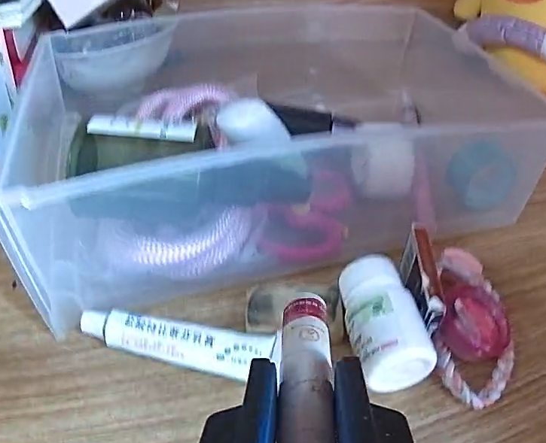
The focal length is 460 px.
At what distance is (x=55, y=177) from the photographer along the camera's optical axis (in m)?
0.224

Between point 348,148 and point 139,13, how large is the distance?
23.0 centimetres

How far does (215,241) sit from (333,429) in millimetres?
99

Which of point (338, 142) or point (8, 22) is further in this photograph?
point (8, 22)

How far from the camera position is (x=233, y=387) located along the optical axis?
170 mm

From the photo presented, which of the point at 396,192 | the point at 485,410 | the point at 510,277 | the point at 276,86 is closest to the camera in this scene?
the point at 485,410

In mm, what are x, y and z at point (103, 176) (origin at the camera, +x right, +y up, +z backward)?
(-55, 15, -142)

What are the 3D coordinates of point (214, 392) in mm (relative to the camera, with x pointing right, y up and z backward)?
(-23, -65, -168)

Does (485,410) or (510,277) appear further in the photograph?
(510,277)

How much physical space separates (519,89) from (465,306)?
0.130 m

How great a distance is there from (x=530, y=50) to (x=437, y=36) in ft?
0.313

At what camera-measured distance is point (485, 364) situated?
17.6cm

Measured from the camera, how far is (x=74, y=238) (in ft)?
0.502

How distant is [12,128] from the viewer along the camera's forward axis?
159 mm

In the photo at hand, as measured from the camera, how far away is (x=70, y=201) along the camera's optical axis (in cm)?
14.1

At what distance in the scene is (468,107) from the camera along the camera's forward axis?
0.271 meters

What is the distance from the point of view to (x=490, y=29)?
0.330 metres
